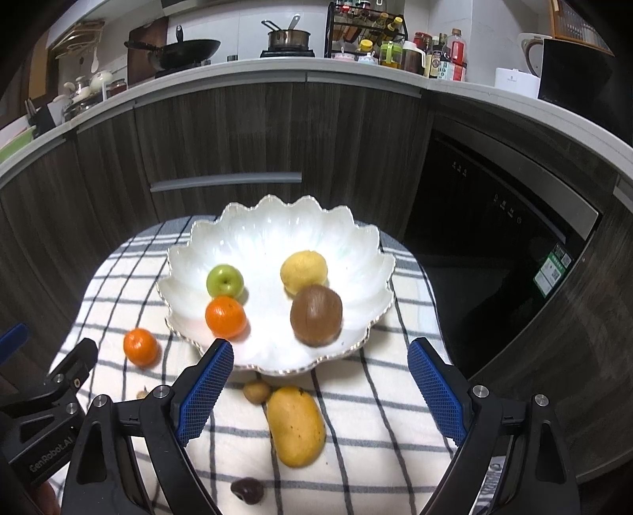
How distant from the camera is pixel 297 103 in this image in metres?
0.600

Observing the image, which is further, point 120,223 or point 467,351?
point 120,223

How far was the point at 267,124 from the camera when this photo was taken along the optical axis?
0.640 m

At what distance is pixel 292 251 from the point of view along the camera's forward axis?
379 mm

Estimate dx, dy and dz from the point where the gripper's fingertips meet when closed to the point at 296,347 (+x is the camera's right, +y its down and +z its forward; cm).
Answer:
(-2.7, 4.6, 13.2)

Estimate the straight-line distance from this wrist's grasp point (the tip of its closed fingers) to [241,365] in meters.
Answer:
0.099

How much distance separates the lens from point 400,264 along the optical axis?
0.387 metres

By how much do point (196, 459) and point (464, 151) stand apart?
763 millimetres

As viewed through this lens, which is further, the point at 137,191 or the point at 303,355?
the point at 137,191

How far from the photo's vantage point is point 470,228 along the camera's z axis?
506 mm

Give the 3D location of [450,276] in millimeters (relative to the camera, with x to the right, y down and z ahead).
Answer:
(369, 10, 617)

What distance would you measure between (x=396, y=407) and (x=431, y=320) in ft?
0.452

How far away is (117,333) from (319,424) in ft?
0.973

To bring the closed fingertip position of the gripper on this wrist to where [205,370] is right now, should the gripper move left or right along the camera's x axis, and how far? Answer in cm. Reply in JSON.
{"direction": "left", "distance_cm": 4.7}

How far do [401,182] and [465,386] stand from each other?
0.852 metres

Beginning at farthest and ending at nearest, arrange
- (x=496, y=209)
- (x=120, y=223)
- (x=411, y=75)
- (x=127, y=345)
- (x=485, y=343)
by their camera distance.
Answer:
(x=120, y=223), (x=411, y=75), (x=485, y=343), (x=496, y=209), (x=127, y=345)

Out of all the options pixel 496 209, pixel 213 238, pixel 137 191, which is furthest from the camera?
pixel 137 191

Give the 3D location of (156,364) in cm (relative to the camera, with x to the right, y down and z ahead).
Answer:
(-19.9, 11.1, 23.3)

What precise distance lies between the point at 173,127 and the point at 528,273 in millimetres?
1027

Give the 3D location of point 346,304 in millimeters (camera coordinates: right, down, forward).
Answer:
(34, 40, 308)

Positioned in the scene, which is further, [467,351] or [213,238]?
[467,351]

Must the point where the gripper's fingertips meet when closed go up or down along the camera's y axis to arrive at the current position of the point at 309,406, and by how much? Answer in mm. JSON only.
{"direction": "down", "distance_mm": 82}

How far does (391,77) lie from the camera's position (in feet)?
1.710

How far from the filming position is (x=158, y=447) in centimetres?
4.4

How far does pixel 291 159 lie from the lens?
2.406 ft

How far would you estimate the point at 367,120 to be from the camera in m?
0.643

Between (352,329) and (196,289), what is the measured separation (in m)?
0.206
